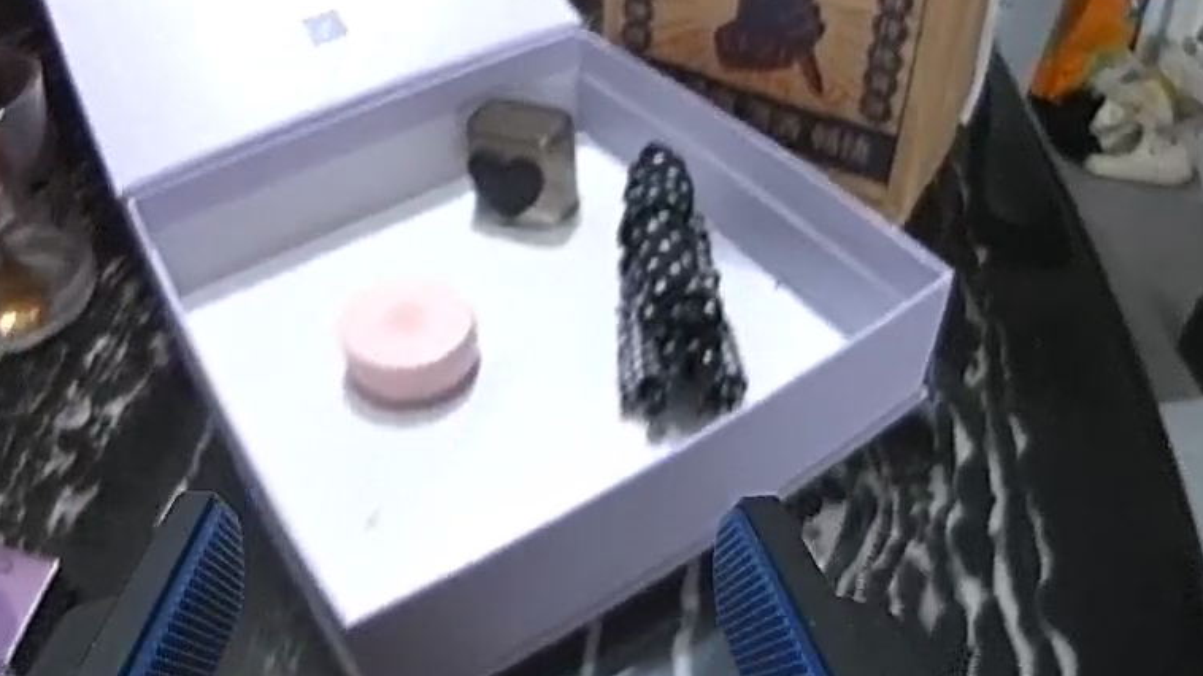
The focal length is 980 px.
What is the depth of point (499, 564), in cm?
23.8
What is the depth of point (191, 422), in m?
0.36
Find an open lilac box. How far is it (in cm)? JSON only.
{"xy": [881, 353], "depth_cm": 29.0}
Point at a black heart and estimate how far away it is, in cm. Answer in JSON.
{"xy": [521, 176], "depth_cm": 40.8}
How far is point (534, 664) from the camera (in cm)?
27.0
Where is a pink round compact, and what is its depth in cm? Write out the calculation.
Location: (408, 345)
Edges: (343, 356), (479, 332)
Size in the image = sqrt((479 - 343)^2 + (356 - 332)^2) = 138 px
True size ≈ 4.9 cm
Depth = focal length * true size / size in the image = 980 * 4.9 / 138 = 34.8 cm
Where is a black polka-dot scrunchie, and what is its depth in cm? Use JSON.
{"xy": [670, 300], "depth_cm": 31.7}
